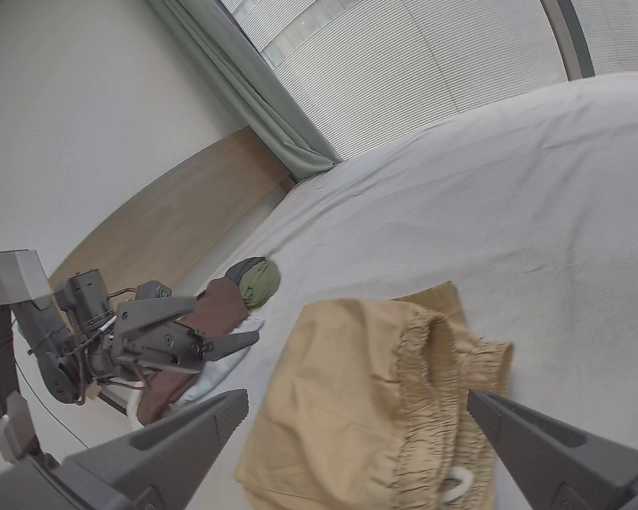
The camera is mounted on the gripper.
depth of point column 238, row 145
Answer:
Roughly 126.9 cm.
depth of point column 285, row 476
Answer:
Roughly 15.3 cm.
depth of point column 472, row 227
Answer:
Roughly 28.1 cm.
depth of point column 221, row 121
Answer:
Roughly 127.2 cm.
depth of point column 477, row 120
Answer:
Roughly 62.9 cm.
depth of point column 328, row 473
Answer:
Roughly 13.8 cm.
